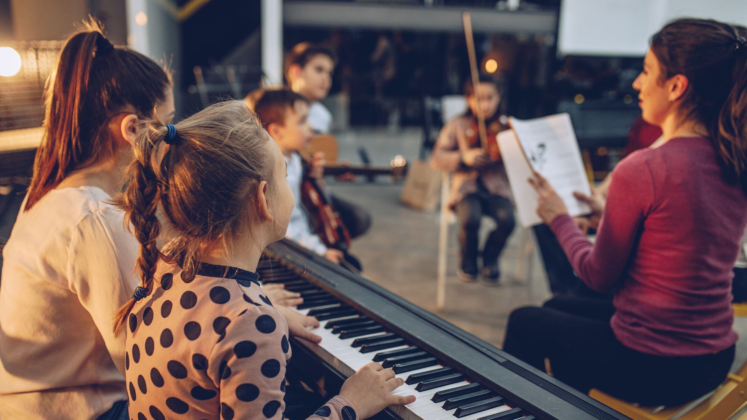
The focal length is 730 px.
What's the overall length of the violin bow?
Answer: 0.53 m.
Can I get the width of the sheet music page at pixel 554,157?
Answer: 0.19 m.
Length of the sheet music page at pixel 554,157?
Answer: 0.27 m.
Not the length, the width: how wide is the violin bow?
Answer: 0.02 m.
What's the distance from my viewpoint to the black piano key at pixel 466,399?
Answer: 1.18 m.
